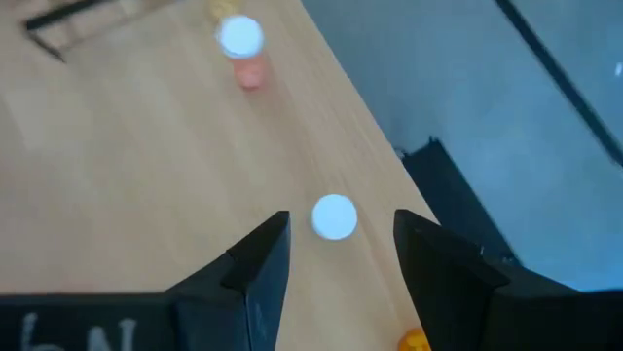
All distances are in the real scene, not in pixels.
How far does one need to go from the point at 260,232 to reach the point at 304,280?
0.157 meters

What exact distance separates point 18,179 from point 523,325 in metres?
0.308

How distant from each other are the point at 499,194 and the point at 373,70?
28.72 inches

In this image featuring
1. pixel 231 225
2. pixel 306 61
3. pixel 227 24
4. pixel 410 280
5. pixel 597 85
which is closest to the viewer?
pixel 410 280

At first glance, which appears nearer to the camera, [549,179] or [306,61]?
[306,61]

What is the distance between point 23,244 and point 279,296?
0.237 metres

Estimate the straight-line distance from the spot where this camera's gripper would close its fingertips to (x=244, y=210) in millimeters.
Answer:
139

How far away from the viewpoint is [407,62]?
1.317 meters

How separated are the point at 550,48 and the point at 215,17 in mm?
1727

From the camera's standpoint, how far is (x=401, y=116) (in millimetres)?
1271

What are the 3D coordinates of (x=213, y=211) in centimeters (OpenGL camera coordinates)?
(-7.1, -2.7, -23.3)

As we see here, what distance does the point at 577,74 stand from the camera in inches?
55.93

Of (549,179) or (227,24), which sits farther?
(549,179)

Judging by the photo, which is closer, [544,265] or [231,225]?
[231,225]

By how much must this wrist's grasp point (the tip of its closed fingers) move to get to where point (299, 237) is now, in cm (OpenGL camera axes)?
(-1.8, -2.8, -12.5)

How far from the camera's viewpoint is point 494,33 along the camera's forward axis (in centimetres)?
138.7

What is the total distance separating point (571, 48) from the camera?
1.443 m

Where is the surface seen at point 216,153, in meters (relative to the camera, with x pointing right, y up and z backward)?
(-0.072, 0.017, -0.242)

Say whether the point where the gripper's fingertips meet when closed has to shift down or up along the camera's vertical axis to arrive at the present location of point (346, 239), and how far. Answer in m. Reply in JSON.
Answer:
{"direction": "down", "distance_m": 0.030}

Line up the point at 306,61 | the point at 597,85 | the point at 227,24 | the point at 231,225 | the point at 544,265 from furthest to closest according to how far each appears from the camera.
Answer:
1. the point at 597,85
2. the point at 544,265
3. the point at 306,61
4. the point at 231,225
5. the point at 227,24

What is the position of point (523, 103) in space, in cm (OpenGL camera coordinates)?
(93.5, 31.2, -134.9)

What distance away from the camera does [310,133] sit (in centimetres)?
24.9

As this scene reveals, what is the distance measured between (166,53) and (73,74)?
7.3cm

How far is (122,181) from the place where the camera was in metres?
0.232

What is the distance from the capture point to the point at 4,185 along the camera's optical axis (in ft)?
0.747

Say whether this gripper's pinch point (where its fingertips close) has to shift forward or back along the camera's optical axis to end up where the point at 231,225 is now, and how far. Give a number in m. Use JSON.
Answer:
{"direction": "forward", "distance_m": 0.123}

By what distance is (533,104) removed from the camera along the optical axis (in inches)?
53.25
